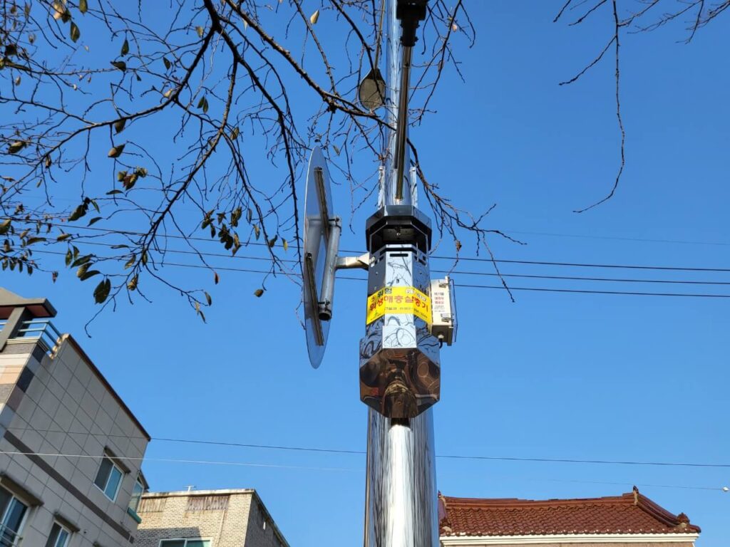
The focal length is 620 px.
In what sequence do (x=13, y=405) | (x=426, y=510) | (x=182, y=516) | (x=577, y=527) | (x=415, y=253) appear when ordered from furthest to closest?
(x=182, y=516) > (x=577, y=527) > (x=13, y=405) > (x=415, y=253) > (x=426, y=510)

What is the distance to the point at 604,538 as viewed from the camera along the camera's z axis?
15.5 metres

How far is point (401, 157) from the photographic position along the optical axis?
2361 mm

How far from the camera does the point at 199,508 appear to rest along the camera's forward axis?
22.3 meters

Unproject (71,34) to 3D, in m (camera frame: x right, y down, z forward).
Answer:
(-1.61, -1.31, 3.38)

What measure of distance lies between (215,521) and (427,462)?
22295 millimetres

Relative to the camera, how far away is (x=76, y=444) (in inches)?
606

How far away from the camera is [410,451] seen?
6.04 feet

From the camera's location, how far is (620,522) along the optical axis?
16688 millimetres

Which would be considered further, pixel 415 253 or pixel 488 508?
pixel 488 508

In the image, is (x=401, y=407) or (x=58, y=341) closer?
(x=401, y=407)

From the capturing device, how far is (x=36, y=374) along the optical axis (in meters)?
14.3

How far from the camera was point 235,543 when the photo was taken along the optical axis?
21281 mm

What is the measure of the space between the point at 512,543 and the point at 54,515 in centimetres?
1107

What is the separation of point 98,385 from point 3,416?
3845mm

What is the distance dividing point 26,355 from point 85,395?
7.81 feet

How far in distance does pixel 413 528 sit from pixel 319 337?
1253mm

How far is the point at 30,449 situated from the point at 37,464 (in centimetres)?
41

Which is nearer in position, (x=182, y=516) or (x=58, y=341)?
(x=58, y=341)

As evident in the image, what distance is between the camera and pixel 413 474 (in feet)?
5.83

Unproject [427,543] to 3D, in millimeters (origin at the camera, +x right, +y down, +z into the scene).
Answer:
(171, 740, 1693)

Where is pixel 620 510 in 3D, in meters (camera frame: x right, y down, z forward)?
(7.29, 6.77, 17.62)

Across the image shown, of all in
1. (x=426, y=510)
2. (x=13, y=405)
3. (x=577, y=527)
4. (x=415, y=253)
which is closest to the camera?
(x=426, y=510)
